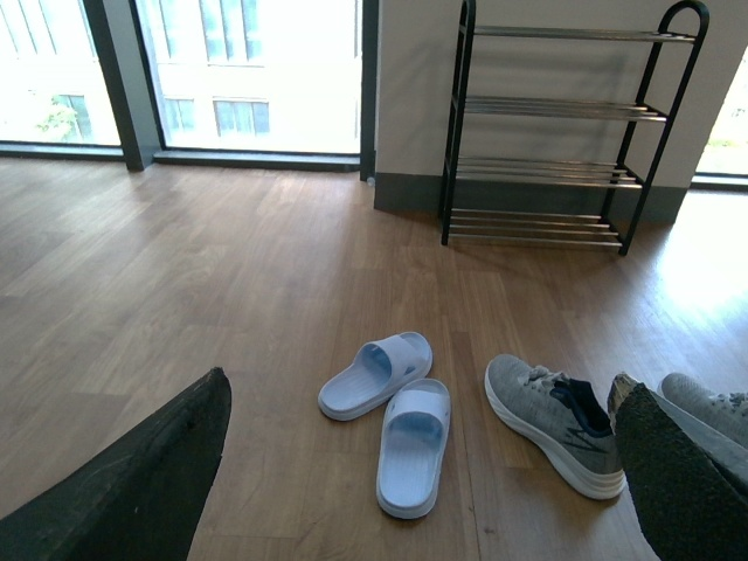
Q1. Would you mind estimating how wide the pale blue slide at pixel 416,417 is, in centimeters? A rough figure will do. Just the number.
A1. 9

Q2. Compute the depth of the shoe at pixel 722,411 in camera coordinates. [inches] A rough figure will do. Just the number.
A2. 27

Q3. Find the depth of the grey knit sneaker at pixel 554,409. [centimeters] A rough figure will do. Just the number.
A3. 66

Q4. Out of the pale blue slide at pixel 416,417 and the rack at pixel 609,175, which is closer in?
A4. pale blue slide

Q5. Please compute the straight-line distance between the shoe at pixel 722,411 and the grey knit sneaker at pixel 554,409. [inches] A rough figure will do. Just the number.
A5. 10

